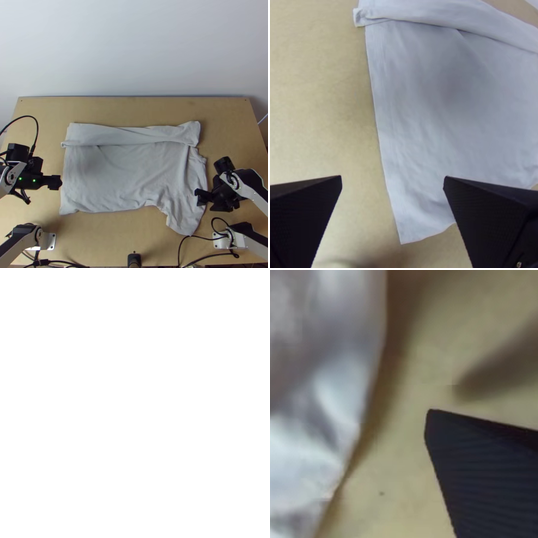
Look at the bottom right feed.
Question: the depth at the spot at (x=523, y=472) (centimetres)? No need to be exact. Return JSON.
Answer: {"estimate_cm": 8}

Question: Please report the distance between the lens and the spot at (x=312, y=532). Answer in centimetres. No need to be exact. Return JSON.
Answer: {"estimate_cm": 16}

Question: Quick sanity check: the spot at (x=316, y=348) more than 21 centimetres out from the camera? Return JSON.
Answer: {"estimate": false}

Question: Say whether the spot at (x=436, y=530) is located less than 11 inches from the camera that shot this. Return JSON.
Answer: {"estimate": true}

